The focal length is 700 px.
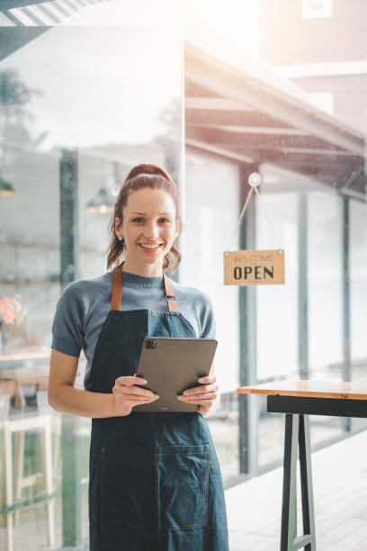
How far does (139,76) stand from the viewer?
3572 mm

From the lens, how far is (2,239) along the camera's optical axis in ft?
9.46

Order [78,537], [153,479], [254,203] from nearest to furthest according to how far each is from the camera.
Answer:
1. [153,479]
2. [78,537]
3. [254,203]

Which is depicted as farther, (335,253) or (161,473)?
(335,253)

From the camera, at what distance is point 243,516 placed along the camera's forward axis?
3770 mm

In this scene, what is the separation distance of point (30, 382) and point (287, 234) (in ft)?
4.96

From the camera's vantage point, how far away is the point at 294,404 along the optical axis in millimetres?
2838

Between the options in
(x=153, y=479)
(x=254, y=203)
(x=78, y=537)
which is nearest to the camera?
(x=153, y=479)

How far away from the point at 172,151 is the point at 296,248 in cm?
83

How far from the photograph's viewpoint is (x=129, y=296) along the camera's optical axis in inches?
69.2

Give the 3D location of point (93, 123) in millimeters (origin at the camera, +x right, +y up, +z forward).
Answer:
(-428, 718, 3324)

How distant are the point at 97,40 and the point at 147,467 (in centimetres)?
235

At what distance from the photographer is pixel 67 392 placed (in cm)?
167

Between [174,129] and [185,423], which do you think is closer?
[185,423]

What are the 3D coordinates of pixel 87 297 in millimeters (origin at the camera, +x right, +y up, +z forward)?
(-233, -54, 1707)

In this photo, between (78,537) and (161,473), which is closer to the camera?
(161,473)

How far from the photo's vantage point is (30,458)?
298 centimetres

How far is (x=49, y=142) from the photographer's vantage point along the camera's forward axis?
10.2ft

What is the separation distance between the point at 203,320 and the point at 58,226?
145 centimetres

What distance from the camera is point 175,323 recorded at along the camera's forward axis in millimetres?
1765

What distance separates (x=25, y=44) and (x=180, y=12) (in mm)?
1026

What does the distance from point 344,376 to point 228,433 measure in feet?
3.07

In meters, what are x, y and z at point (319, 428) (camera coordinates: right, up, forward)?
(0.70, -0.79, 3.62)
